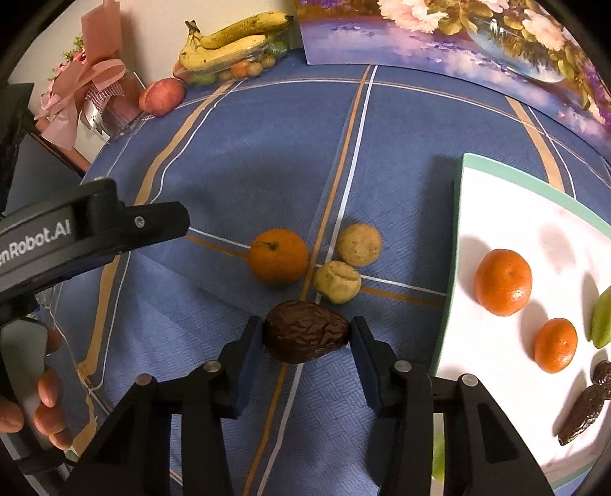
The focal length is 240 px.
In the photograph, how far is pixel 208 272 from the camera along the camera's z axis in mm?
164

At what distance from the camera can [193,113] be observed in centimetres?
26.4

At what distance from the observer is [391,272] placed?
0.446 feet

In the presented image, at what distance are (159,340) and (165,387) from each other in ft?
0.368

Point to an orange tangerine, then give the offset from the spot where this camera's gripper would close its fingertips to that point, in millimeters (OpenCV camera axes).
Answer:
(277,261), offset (-16, -36, -1)

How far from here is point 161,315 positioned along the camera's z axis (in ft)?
0.532

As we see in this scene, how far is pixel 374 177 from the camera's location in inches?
6.24

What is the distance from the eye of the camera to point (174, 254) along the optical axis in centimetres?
17.8

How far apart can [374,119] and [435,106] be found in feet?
0.247

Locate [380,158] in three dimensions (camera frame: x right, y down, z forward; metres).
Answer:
(0.059, -0.081, 0.163)

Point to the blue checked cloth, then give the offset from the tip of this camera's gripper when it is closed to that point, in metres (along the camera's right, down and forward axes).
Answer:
(236, 160), offset (-0.064, -0.131, 0.069)

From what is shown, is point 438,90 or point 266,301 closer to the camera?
point 266,301

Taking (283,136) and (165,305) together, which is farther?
(283,136)

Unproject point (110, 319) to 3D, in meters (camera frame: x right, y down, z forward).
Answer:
(-0.201, 0.060, 0.176)

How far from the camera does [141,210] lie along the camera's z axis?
0.262 feet

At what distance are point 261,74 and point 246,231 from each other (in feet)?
0.920

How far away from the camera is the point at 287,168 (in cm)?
18.0

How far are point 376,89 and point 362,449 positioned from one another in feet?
1.030

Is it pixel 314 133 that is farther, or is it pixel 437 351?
pixel 314 133
